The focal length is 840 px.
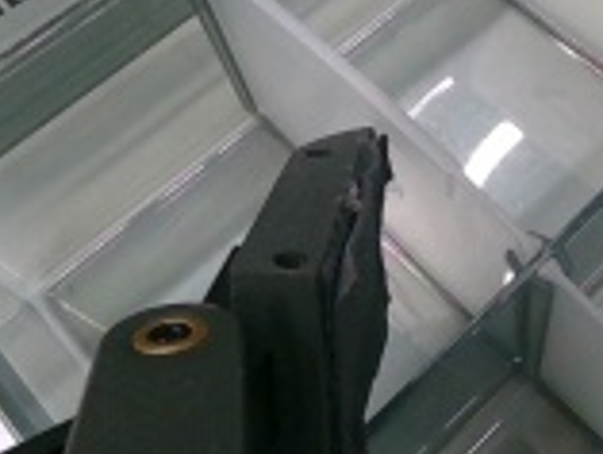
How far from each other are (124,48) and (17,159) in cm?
4.8

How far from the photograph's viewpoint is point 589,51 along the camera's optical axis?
0.140m

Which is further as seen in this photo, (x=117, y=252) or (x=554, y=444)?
(x=117, y=252)

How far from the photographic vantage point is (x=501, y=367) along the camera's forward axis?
4.43 inches

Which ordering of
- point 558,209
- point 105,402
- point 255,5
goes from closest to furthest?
point 105,402 → point 255,5 → point 558,209

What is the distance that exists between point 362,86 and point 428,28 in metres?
0.062

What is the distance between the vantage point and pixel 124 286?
141 millimetres

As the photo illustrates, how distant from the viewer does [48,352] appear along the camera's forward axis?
0.139 m

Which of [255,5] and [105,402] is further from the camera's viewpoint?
[255,5]

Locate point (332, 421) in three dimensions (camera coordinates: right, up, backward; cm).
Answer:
(0.3, -1.5, -6.7)

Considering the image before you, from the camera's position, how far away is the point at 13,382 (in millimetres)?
94

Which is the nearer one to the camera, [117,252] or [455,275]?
[455,275]

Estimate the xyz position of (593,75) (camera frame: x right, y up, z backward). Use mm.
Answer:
(51, 27, -140)

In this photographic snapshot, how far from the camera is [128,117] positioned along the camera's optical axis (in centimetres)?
15.5

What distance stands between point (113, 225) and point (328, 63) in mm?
62

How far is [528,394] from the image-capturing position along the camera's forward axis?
0.392 ft

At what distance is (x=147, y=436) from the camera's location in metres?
0.053

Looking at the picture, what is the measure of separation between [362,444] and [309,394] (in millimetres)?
12

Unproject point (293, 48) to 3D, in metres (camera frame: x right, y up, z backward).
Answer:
(-0.001, 0.022, -0.104)

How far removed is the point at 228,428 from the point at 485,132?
0.098m

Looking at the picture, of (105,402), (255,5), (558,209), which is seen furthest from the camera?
(558,209)

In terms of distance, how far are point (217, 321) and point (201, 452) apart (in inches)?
0.53

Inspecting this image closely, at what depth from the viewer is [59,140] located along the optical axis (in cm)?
15.5
